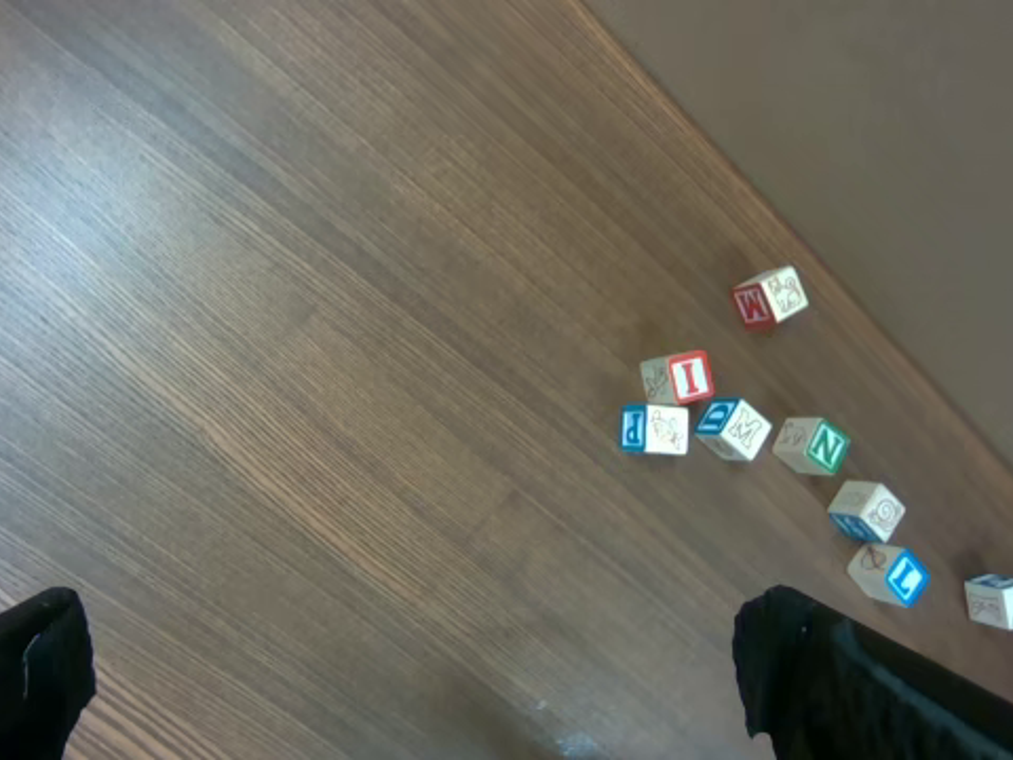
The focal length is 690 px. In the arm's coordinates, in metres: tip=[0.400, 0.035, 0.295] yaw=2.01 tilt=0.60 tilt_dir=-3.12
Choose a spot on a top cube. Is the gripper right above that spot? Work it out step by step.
Top cube: at (769, 296)
Spot straight below the gripper: (278, 484)
Offset right in the image ≈ 0.318 m
Offset up in the image ≈ 0.124 m
Image right, in the arm's axes = (cos(yaw), sin(yaw)) = (cos(2.01), sin(2.01)) = (-0.425, 0.905)
Image up, in the arm's axes = (-sin(yaw), cos(yaw)) = (-0.905, -0.425)
Move = offset right · image right + offset up · image up = 0.318 · (-0.425, 0.905) + 0.124 · (-0.905, -0.425) = (-0.247, 0.235) m
Target = tip + move = (0.400, 0.035) + (-0.247, 0.235) = (0.153, 0.270) m
Length of the move = √((-0.247)² + 0.235²) = 0.341 m
Lined up (within 0.02 m)? 0.341 ≥ 0.02, so no
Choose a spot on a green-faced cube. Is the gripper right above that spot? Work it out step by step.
Green-faced cube: at (811, 446)
Spot straight below the gripper: (278, 484)
Offset right in the image ≈ 0.349 m
Offset up in the image ≈ 0.024 m
Image right, in the arm's axes = (cos(yaw), sin(yaw)) = (cos(2.01), sin(2.01)) = (-0.425, 0.905)
Image up, in the arm's axes = (-sin(yaw), cos(yaw)) = (-0.905, -0.425)
Move = offset right · image right + offset up · image up = 0.349 · (-0.425, 0.905) + 0.024 · (-0.905, -0.425) = (-0.170, 0.306) m
Target = tip + move = (0.400, 0.035) + (-0.170, 0.306) = (0.230, 0.341) m
Length of the move = √((-0.170)² + 0.306²) = 0.350 m
Lined up (within 0.02 m)? 0.350 ≥ 0.02, so no
